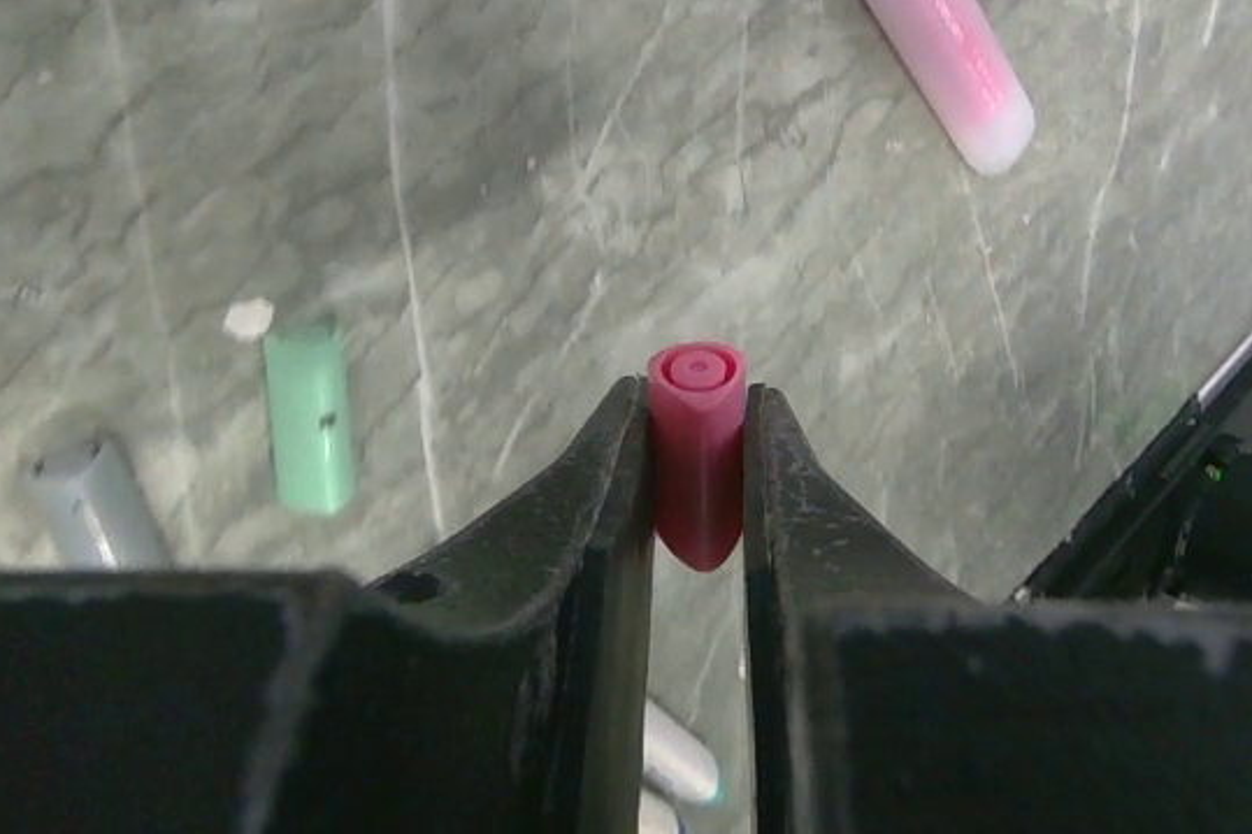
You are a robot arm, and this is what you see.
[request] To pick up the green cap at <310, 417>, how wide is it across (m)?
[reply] 0.012
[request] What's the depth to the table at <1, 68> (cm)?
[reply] 13.4
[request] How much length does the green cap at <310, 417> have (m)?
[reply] 0.032
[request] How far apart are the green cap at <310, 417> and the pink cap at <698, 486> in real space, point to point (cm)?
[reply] 7.5
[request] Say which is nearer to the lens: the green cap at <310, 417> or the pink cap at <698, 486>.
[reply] pink cap
